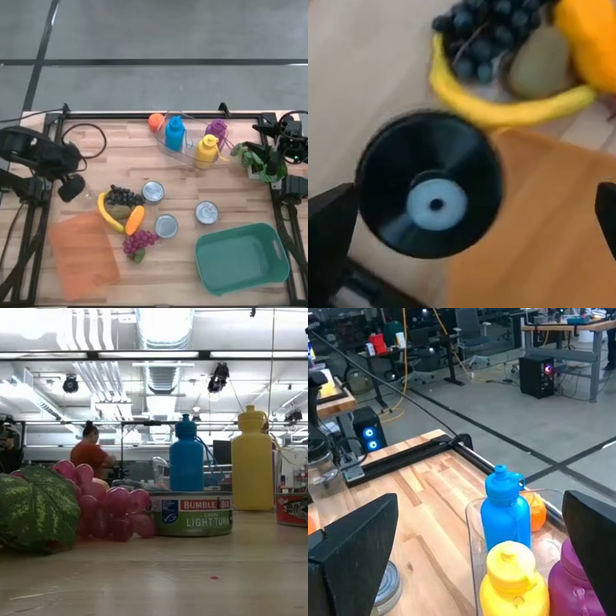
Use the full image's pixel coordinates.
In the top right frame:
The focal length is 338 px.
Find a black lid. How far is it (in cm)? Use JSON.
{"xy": [430, 185], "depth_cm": 11.8}
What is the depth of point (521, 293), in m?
0.37
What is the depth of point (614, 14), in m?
0.31
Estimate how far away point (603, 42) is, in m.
0.31
